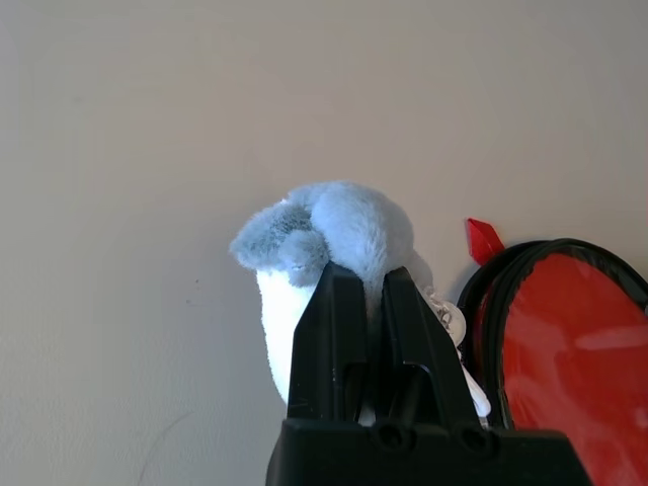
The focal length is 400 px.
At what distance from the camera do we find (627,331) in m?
0.261

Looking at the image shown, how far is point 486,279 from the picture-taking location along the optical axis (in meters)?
0.246

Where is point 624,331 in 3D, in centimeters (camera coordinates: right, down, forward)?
(19.7, 5.7, 26.0)

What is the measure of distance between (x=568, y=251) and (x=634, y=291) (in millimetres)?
57

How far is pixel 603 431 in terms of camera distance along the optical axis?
23.6 cm

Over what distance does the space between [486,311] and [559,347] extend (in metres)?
0.060

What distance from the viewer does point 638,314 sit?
0.876 ft

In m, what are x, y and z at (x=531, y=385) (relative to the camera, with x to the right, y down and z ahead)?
(0.121, 0.082, 0.232)

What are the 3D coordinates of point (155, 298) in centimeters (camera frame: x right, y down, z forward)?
(-8.5, 2.7, 20.1)

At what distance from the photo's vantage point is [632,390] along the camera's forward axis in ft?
0.816

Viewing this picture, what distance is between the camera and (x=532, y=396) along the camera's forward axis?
231 mm

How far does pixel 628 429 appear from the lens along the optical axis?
24.1cm

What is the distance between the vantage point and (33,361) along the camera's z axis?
18.1cm

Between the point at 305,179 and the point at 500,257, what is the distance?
0.132 metres

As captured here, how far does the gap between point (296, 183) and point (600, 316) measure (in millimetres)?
215

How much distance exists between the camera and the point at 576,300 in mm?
258

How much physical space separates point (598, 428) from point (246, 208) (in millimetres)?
245
